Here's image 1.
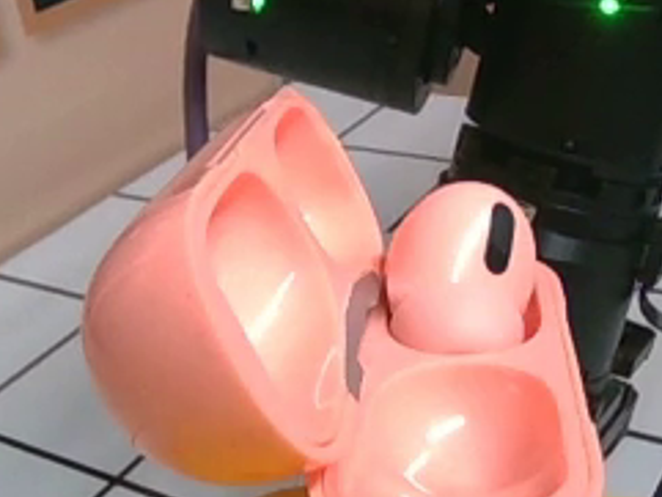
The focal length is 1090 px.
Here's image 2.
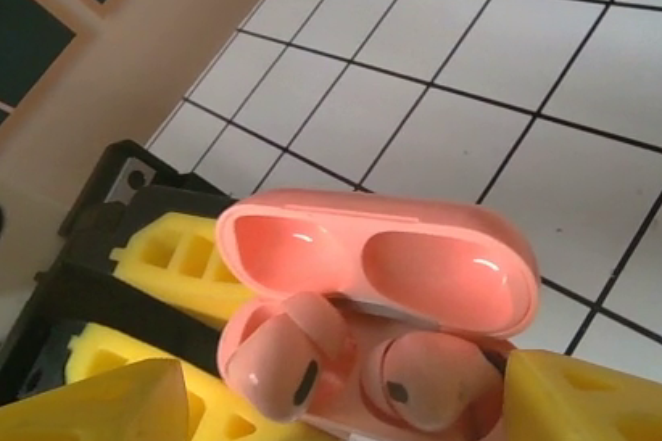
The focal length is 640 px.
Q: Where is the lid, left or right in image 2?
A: right
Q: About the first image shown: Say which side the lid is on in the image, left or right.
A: left
